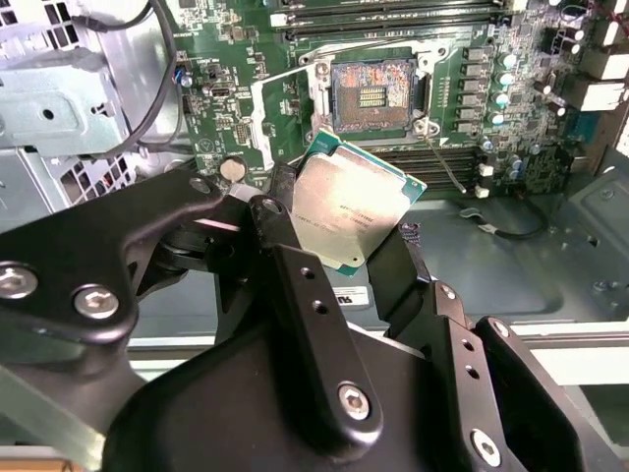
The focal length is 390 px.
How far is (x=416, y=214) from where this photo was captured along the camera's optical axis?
329 millimetres

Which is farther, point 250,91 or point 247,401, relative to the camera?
point 250,91

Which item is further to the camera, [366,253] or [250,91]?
[250,91]

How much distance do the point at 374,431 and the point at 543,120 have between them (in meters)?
0.308

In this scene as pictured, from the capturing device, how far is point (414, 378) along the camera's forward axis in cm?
8.5

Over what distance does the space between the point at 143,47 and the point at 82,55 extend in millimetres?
75

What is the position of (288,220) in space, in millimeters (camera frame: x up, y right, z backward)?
(4, -7, -111)

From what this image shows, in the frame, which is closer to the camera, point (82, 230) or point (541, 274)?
point (82, 230)

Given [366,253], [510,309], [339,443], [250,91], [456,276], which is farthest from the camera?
[250,91]

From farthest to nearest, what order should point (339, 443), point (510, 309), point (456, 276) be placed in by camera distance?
point (456, 276) → point (510, 309) → point (339, 443)

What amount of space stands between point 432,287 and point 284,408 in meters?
0.072

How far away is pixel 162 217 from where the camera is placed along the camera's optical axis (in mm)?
88

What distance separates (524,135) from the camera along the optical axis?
29.9 cm

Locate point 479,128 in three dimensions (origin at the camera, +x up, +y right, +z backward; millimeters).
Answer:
(81, 127, -297)

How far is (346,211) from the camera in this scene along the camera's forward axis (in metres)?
0.146

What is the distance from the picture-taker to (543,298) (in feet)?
0.785

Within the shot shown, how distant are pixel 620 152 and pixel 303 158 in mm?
247

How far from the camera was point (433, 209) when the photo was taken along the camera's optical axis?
0.333 m

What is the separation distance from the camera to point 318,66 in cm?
26.7

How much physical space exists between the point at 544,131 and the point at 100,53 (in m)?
0.340

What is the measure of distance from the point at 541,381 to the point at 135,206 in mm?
106

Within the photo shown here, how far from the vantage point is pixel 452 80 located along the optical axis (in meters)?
0.276

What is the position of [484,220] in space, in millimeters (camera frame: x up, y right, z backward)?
(11, 136, -309)
